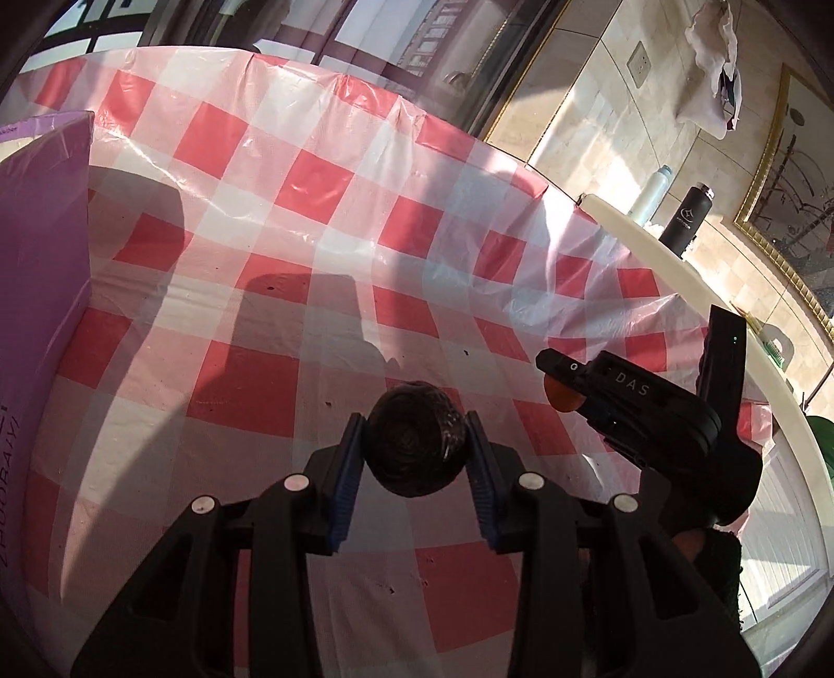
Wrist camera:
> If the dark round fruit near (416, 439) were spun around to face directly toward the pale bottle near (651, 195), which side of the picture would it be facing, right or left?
right
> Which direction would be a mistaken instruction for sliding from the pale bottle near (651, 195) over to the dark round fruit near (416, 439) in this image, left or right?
right
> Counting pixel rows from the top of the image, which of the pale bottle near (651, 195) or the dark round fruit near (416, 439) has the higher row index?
the dark round fruit
